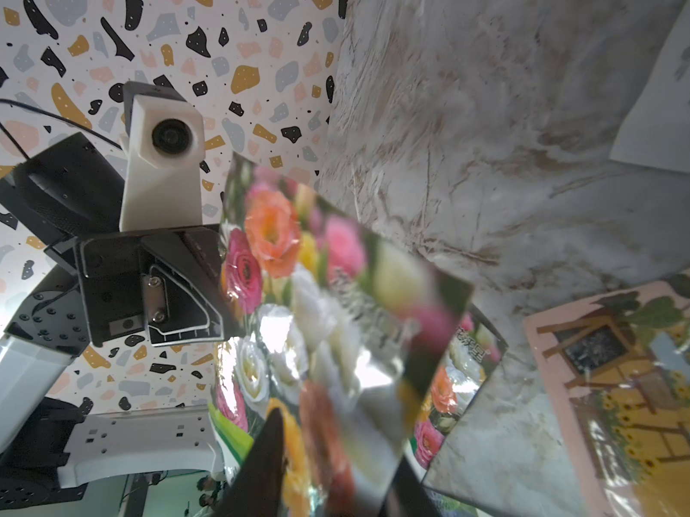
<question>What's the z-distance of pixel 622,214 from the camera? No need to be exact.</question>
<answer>About 139 millimeters.</answer>
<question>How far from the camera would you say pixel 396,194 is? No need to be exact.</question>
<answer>Depth: 311 millimeters.</answer>
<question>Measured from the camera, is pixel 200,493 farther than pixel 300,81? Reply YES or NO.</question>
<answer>YES</answer>
